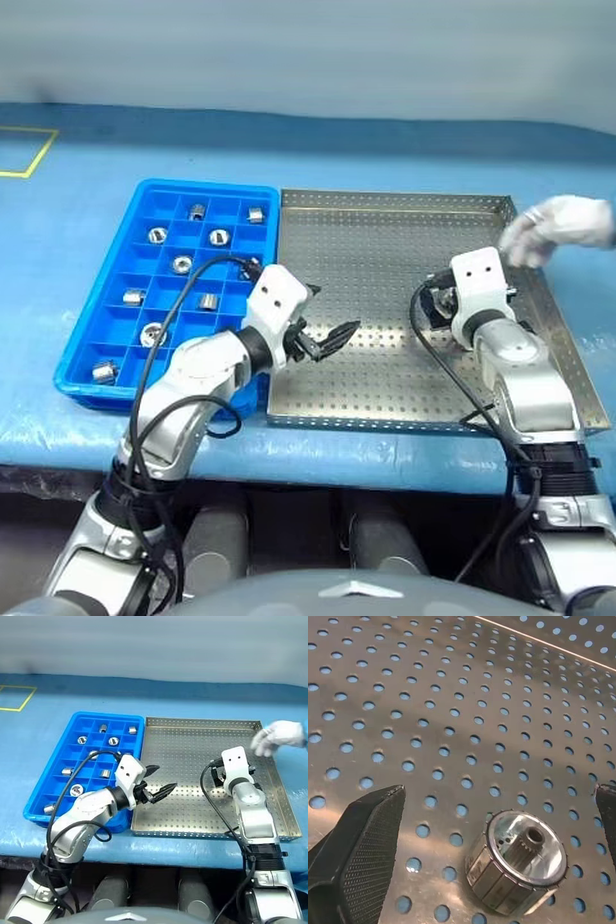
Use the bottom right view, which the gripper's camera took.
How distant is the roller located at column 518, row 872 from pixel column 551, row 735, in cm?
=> Estimated: 13.6 centimetres.
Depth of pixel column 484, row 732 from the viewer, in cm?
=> It's about 21.1 centimetres away.
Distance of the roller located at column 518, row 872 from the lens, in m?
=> The depth is 0.122 metres.
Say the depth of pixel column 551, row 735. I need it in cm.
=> It's roughly 22.9 centimetres from the lens.
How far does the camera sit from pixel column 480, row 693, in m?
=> Somewhere near 0.231 metres.
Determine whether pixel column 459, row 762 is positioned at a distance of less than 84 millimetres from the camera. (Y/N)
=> N
